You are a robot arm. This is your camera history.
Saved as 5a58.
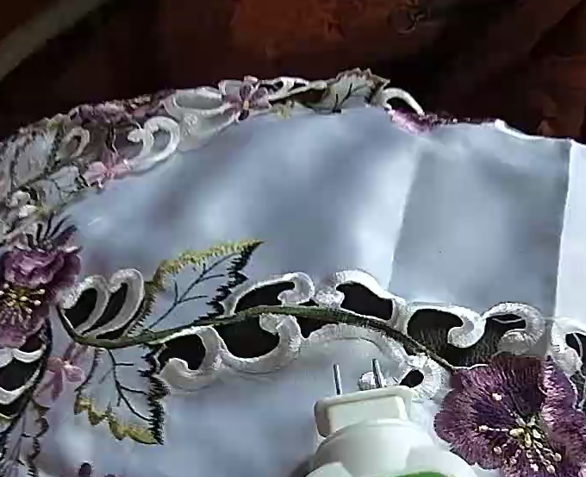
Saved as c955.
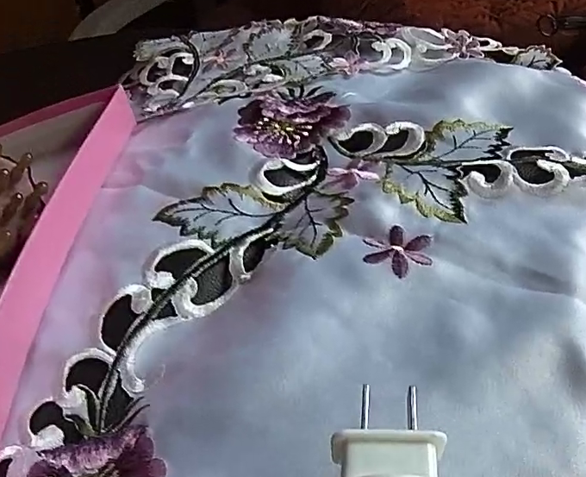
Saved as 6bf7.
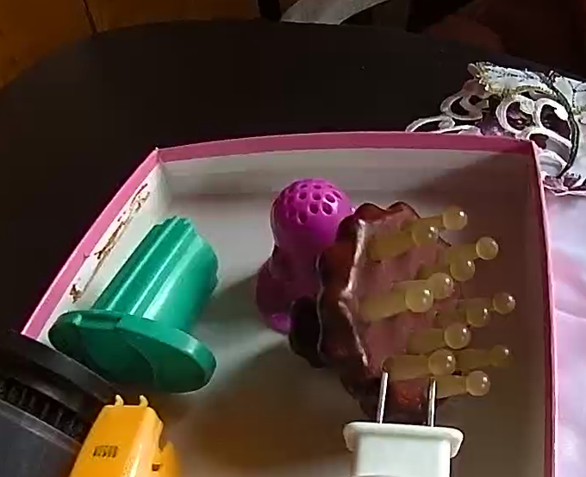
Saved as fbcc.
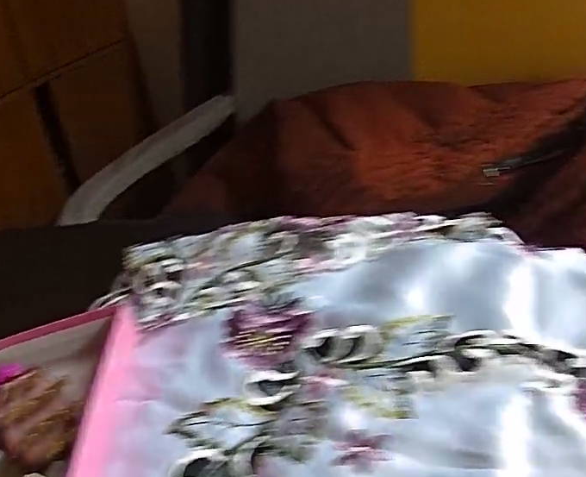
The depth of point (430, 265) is 14.8 in.
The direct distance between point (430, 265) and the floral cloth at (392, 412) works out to 5.6 in.
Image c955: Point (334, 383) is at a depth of 6.6 in.
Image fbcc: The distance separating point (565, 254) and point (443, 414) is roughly 7.5 in.
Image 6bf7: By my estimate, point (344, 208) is 7.1 in from the camera.
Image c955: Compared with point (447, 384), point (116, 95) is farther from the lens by 5.4 in.
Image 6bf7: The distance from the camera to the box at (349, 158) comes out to 9.5 in.
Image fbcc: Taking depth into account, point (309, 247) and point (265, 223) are 1.9 in apart.
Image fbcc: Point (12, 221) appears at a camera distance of 45.1 in.
